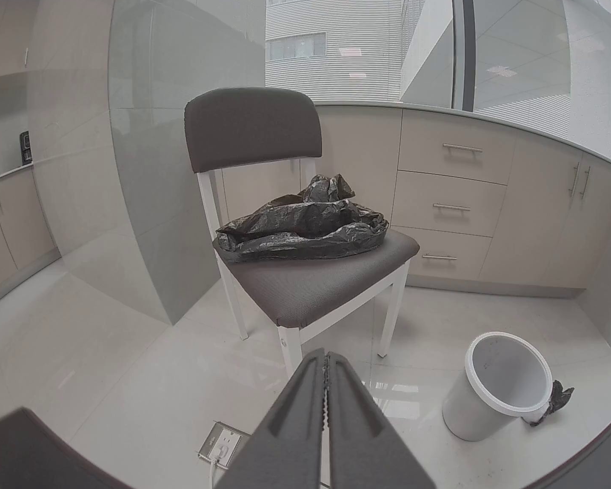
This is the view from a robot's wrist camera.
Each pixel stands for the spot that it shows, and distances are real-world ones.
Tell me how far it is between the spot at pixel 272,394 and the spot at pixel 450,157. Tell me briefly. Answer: Somewhere around 98.1 cm.
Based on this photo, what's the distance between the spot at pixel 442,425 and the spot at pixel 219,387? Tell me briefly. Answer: Just about 66.3 cm.
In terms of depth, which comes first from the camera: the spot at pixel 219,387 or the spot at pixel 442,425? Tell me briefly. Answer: The closer one is the spot at pixel 442,425.
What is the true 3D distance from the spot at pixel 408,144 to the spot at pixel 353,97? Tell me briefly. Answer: Best guess: 60.6 cm.
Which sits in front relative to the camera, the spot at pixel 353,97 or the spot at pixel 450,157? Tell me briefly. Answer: Should be the spot at pixel 450,157.
